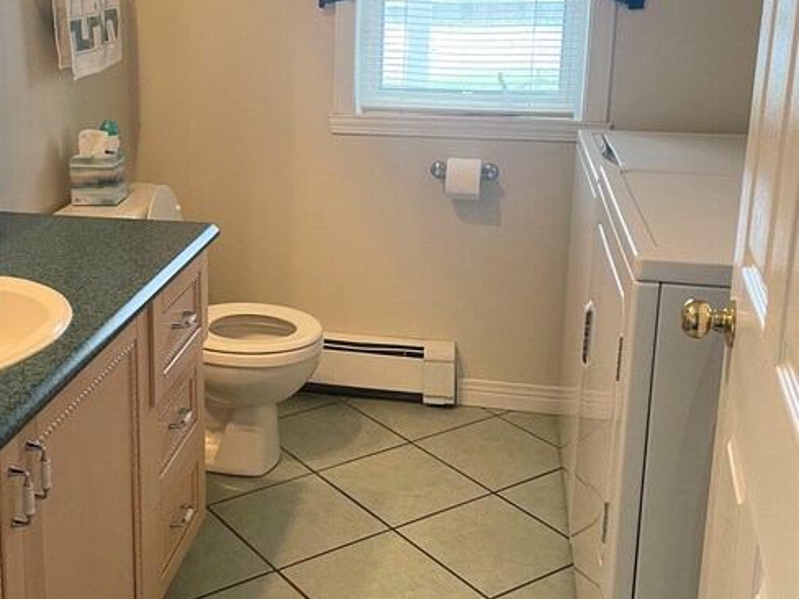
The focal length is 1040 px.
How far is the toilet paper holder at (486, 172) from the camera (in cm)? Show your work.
Opposite edges: (430, 171), (499, 172)
True size ≈ 21.4 cm
Size in pixels = √((499 - 430)² + (172 - 171)²) = 69 px
Distance from the camera = focal length × true size / size in pixels = 1040 × 21.4 / 69 = 322.6 cm
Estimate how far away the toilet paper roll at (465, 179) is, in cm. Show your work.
Opposite edges: (463, 157), (463, 200)
True size ≈ 13.0 cm
Size in pixels = 200 - 157 = 43 px
Distance from the camera = focal length × true size / size in pixels = 1040 × 13.0 / 43 = 314.4 cm
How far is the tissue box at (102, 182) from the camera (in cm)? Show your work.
Opposite edges: (68, 178), (127, 178)
True size ≈ 16.0 cm
Size in pixels = 127 - 68 = 59 px
Distance from the camera = focal length × true size / size in pixels = 1040 × 16.0 / 59 = 282.0 cm
